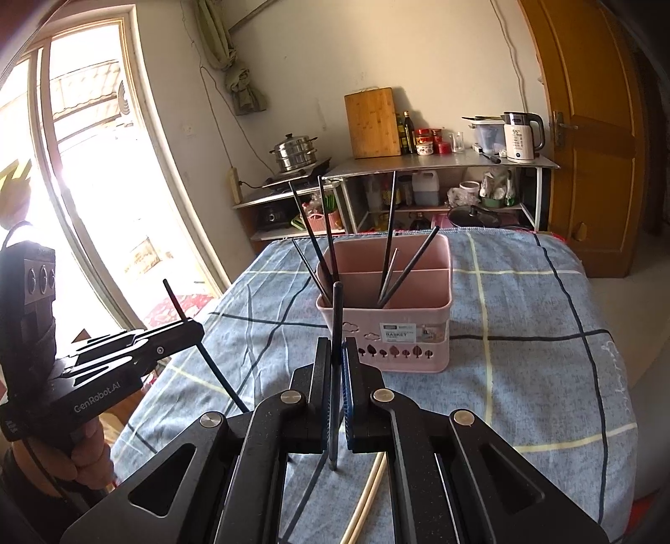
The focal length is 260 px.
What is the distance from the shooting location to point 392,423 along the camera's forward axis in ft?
0.197

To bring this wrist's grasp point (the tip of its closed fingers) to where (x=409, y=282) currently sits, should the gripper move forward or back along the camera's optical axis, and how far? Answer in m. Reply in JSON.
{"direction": "forward", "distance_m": 0.150}

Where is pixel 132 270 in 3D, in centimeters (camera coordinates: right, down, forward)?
(-309.2, -15.6, 307.4)

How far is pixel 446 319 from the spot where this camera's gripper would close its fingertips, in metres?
0.163

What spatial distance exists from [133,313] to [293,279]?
3.538 ft

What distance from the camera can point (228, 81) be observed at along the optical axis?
4.137 feet

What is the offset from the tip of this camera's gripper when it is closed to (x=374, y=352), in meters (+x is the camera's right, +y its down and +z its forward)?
(0.050, 0.053, 0.183)

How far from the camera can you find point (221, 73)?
1.204 metres

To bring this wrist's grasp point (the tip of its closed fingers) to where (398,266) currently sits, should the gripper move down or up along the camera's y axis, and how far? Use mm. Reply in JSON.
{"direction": "up", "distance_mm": 54}

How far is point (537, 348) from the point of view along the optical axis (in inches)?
9.96

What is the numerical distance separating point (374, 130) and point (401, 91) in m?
0.321

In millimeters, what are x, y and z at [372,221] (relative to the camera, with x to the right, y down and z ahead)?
(253, -393, 1650)

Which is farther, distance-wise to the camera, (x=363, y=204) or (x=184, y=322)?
(x=363, y=204)

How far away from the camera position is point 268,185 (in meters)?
1.394

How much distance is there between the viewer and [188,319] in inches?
6.43

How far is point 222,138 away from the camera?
1357mm

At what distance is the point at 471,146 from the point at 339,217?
93.2 cm

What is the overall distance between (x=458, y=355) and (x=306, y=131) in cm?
171.6

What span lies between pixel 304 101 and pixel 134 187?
2329mm

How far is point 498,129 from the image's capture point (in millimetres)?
943

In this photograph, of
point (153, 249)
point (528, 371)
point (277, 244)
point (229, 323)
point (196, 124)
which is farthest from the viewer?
point (153, 249)

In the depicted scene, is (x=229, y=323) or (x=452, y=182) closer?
(x=229, y=323)

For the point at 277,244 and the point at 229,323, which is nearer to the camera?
the point at 229,323

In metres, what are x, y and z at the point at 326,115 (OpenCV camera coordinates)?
(-0.046, -1.089, 1.442)

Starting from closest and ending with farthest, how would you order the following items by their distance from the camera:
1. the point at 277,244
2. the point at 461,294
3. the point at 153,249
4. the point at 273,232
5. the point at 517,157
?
the point at 461,294 < the point at 277,244 < the point at 517,157 < the point at 273,232 < the point at 153,249

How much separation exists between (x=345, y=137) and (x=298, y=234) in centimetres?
72.4

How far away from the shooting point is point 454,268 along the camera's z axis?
0.437m
